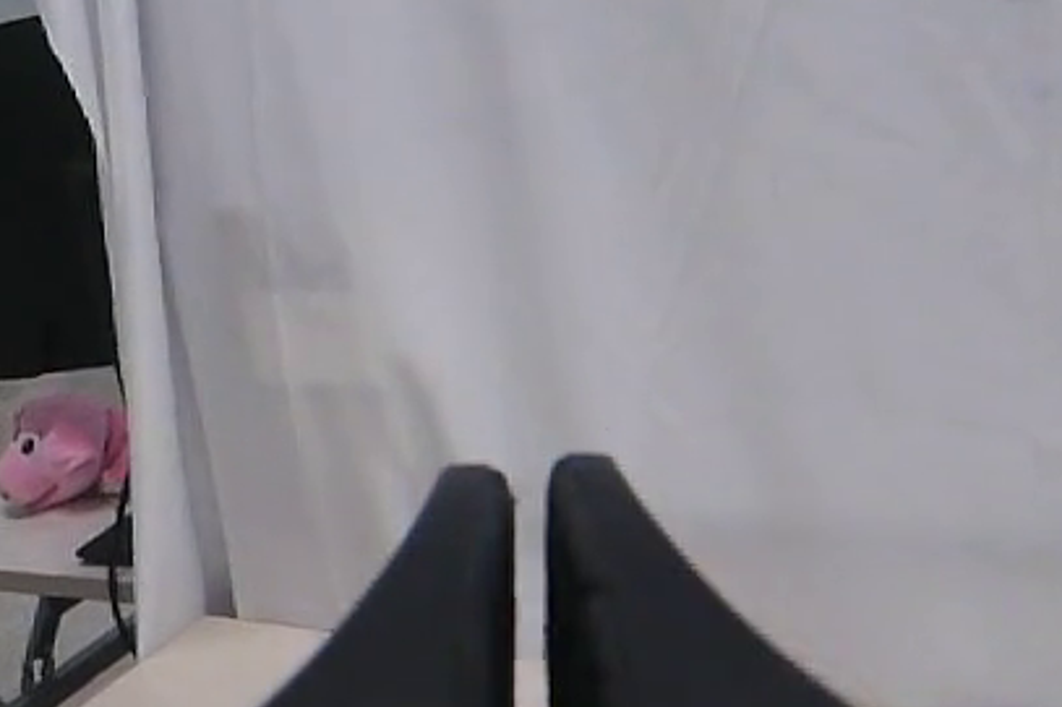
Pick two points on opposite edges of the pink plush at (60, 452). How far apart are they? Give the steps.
True size ~ 12.5 cm
Edges: (60, 395), (60, 507)
Size in pixels = 507 - 395 = 112 px
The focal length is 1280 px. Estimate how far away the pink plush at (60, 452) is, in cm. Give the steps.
Distance = focal length * true size / size in pixels = 1280 * 12.5 / 112 = 142.9 cm
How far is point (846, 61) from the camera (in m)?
0.738
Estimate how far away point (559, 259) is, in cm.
87.1
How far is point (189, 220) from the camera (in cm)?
100.3
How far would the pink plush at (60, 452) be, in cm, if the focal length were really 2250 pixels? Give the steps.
Distance = focal length * true size / size in pixels = 2250 * 12.5 / 112 = 251.1 cm
